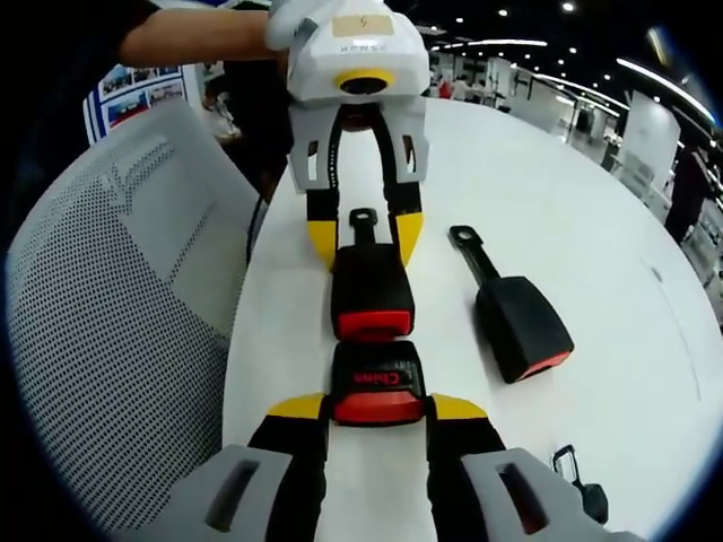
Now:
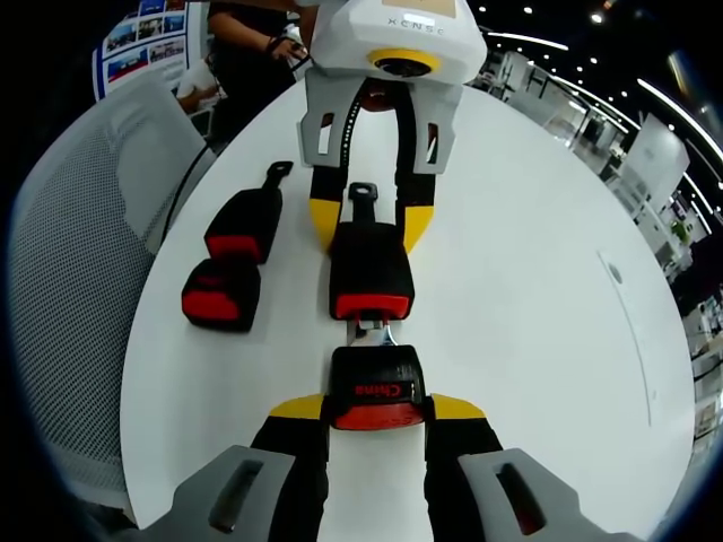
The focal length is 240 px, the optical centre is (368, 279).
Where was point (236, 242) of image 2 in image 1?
[380, 319]
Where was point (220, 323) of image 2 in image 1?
[390, 422]
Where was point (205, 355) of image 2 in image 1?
[363, 458]
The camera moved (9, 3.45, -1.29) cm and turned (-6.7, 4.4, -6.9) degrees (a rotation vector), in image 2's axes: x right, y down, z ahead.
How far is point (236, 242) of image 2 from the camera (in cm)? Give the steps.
Same point in image 1: (380, 319)
Lens distortion: too large to triangulate
Depth by eye: about 15.4 cm
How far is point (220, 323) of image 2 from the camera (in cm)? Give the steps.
Same point in image 1: (390, 422)
Lens distortion: too large to triangulate
Depth by eye: about 13.3 cm
